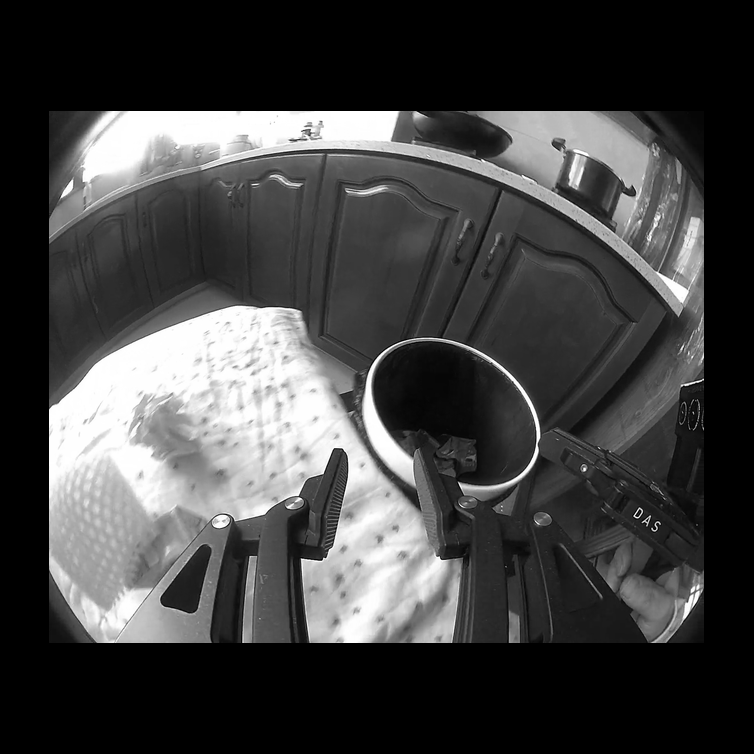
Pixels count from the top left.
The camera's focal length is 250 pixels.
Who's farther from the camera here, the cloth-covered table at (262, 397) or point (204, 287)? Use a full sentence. Of the cloth-covered table at (262, 397) and point (204, 287), the one sitting further away is point (204, 287).
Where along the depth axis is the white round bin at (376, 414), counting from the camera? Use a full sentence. Seen from the camera, the white round bin at (376, 414) lies at a depth of 8.2 inches.
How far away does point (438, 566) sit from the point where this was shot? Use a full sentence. Point (438, 566) has a depth from the camera of 6.0 inches.
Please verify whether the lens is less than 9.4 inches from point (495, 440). no
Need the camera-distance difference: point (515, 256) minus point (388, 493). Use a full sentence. The depth offset of point (515, 256) relative to point (388, 493) is 10.0 inches.
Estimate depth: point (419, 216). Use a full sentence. The depth at point (419, 216) is 18.8 inches.
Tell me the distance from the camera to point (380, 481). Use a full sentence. The depth at point (380, 481) is 7.7 inches.
